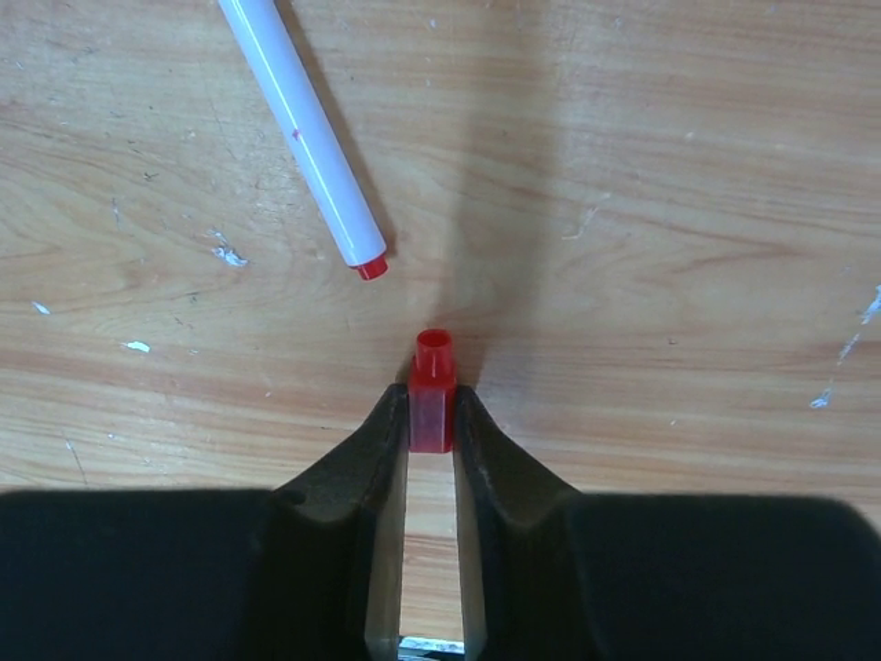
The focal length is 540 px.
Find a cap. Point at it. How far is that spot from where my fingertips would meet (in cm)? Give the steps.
Where the fingertips would meet: pixel (413, 397), depth: about 14.9 cm
Cap: pixel (432, 393), depth: about 13.7 cm
Ahead = object depth - fingertip depth = 13.7 - 14.9 = -1.2 cm
Right of the fingertips: about 0.5 cm
Down from the fingertips: about -0.3 cm
Total distance = sqrt(ahead^2 + right^2 + down^2) = sqrt((-1.2)^2 + 0.5^2 + (-0.3)^2) = 1.3 cm
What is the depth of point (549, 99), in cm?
10.8
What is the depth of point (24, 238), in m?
0.132
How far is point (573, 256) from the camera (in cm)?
12.7
